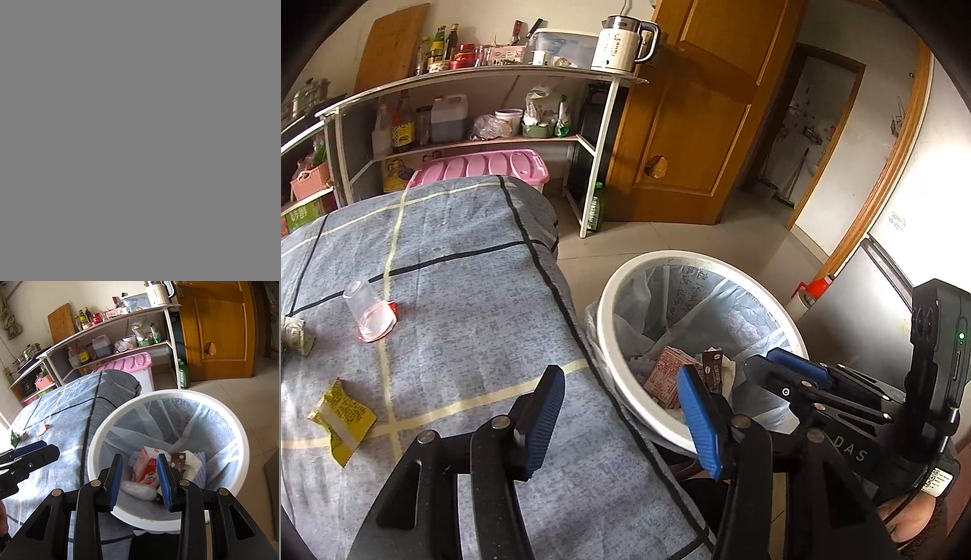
Question: Tell me the distance from the camera to the counter at (462, 310). In cm, please.
Answer: 18.8 cm

Question: Does the camera see the spot at pixel (575, 131) from a shorter distance than the spot at pixel (797, 403)? True or false?
Answer: false

Question: Give the 3D distance separating the spot at pixel (575, 131) and the counter at (462, 310). In cm, please.
Answer: 119.9 cm

Question: How much farther than the spot at pixel (574, 274) is the spot at pixel (667, 178) from the camera, in cm?
Answer: 22.7 cm

Question: Say the depth of the spot at pixel (535, 350). In cm, please.
Answer: 18.7 cm

